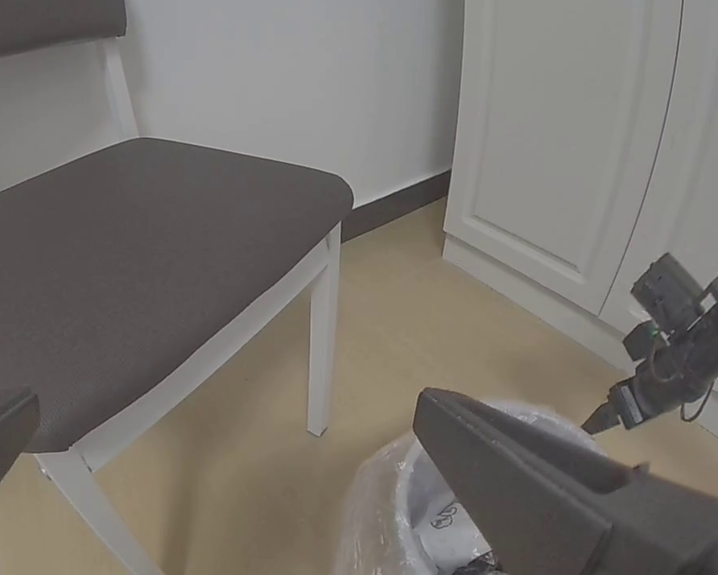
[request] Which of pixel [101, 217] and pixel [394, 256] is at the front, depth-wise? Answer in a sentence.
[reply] Pixel [101, 217] is nearer the lens.
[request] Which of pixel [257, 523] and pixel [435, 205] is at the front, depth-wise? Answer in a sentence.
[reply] Pixel [257, 523] is nearer the lens.
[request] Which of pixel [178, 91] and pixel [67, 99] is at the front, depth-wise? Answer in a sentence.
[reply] Pixel [67, 99] is nearer the lens.
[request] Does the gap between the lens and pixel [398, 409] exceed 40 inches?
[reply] no
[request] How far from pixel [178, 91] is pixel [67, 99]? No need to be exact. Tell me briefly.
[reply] Straight line: 8 inches.
